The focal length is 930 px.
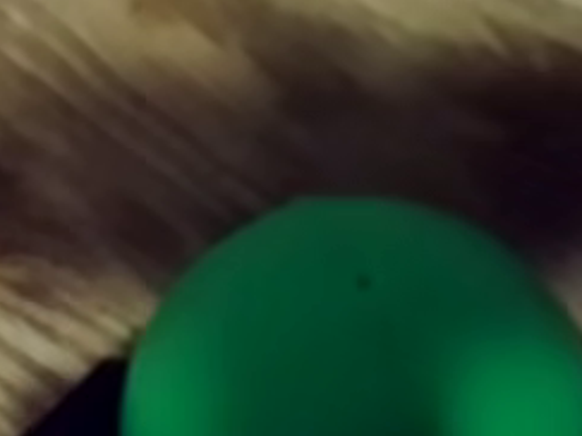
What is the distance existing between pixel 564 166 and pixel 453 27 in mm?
30

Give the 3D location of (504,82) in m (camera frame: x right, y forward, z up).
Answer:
(0.036, 0.154, 0.023)

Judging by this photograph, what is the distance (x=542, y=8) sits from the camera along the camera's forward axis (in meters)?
0.15

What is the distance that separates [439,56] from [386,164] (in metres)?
0.02

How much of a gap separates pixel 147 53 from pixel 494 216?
0.07 metres

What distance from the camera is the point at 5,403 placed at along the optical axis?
191 mm

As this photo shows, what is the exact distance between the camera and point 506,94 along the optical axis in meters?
0.15

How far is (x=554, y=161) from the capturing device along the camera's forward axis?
0.15 metres

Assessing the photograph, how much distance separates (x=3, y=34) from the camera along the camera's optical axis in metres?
0.17

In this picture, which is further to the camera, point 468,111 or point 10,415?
point 10,415

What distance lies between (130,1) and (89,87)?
0.059 feet

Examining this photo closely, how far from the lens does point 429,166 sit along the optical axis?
160 millimetres

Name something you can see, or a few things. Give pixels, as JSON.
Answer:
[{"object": "green pear", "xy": [360, 410]}]

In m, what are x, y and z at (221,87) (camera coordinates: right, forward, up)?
(-0.012, 0.165, 0.023)

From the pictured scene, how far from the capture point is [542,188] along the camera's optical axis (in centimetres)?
15.6

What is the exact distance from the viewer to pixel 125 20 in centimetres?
16.6
